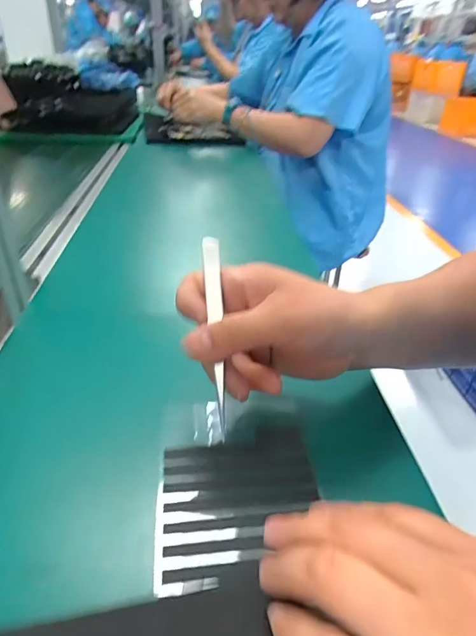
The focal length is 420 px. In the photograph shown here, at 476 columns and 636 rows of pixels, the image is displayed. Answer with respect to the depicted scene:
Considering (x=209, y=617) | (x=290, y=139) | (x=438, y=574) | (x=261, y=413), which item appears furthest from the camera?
(x=290, y=139)

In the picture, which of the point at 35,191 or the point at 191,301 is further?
the point at 35,191

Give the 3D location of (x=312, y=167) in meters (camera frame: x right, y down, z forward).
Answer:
(0.181, -0.364, 1.018)

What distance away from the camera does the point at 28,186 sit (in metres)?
1.060

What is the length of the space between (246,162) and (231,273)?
82.1 cm

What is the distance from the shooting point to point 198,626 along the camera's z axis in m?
0.186

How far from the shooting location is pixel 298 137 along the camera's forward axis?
1008 mm

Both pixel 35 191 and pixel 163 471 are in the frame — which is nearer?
pixel 163 471

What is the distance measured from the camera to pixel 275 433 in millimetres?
285

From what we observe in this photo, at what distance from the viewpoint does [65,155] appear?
3.342 ft

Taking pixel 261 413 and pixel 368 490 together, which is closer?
pixel 368 490

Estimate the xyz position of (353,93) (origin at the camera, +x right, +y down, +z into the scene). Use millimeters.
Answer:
(258, -499, 941)

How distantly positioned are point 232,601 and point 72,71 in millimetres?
1815

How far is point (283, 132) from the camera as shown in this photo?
39.61 inches

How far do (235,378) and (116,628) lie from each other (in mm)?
127

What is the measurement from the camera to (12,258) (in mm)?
369

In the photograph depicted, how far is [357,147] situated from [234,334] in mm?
950

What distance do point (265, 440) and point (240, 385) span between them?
58 millimetres

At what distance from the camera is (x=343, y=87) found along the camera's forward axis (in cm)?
91.0

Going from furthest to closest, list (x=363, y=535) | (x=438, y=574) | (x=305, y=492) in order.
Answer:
(x=305, y=492), (x=363, y=535), (x=438, y=574)

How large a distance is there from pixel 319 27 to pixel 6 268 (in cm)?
85.9

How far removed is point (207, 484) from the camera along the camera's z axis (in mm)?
251

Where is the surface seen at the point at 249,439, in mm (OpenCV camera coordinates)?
(8, 81, 280)
